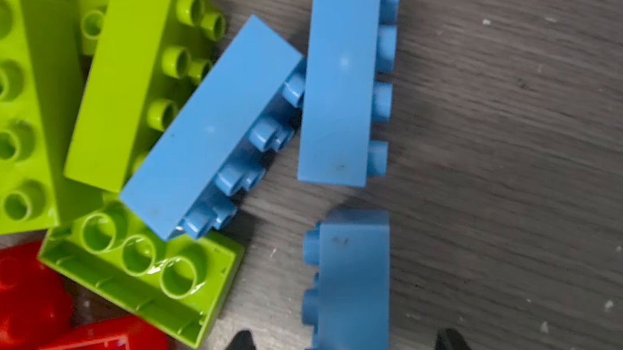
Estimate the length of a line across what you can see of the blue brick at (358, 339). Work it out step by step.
True size ≈ 2.0 cm
Edges: (312, 338), (389, 340)
Apparent size = √((389 - 312)² + (340 - 338)²) = 77 px
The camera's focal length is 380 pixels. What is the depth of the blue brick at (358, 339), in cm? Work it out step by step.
Distance from the camera = focal length × true size / apparent size = 380 × 2.0 / 77 = 9.9 cm
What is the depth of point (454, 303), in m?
0.130
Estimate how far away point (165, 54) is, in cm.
11.6
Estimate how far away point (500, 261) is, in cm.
13.0
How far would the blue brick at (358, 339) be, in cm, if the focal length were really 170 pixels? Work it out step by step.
Distance from the camera = focal length × true size / apparent size = 170 × 2.0 / 77 = 4.4 cm
